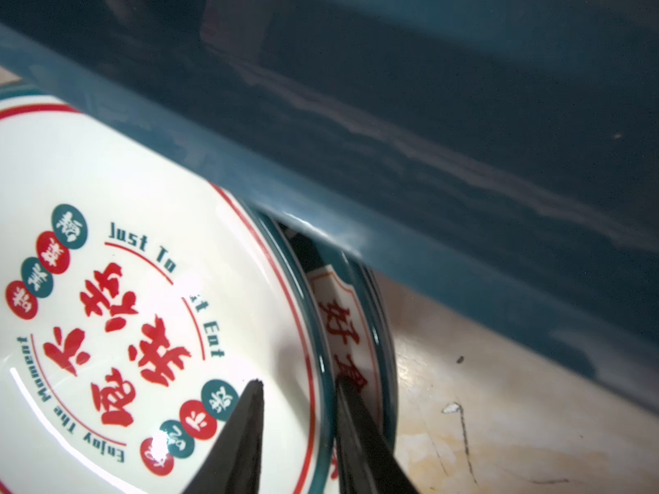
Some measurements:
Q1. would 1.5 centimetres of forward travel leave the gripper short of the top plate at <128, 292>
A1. yes

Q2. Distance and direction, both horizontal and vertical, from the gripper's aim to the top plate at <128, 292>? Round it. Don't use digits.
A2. left seven centimetres, up two centimetres

